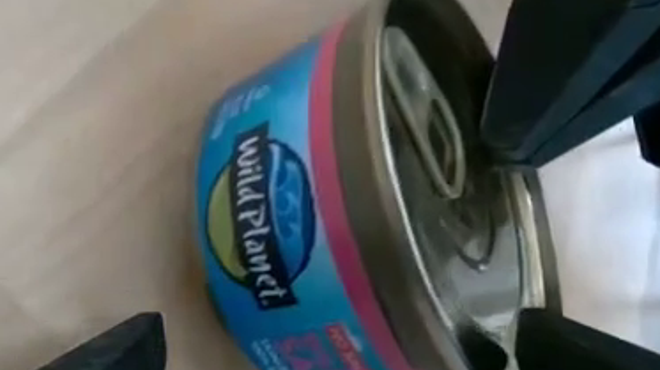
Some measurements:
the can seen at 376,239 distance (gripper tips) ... 0.026 meters
